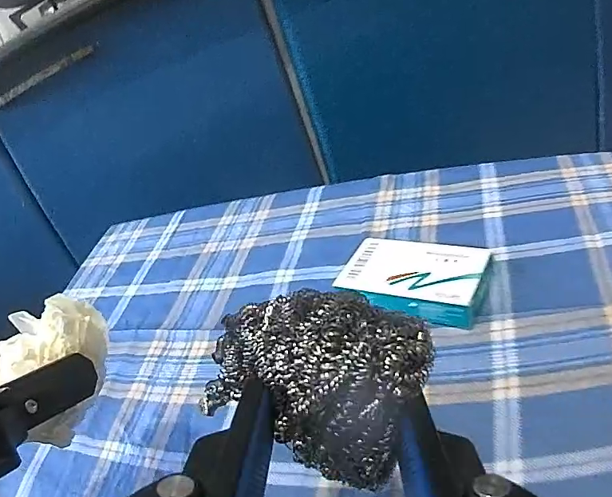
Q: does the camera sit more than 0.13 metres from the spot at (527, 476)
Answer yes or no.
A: Yes.
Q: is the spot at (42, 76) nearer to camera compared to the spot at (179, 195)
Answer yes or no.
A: Yes.
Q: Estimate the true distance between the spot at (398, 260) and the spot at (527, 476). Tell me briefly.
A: That's roughly 0.153 metres.
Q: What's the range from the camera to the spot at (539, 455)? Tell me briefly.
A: The depth is 0.189 metres.
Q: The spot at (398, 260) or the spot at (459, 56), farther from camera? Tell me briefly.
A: I think the spot at (459, 56).
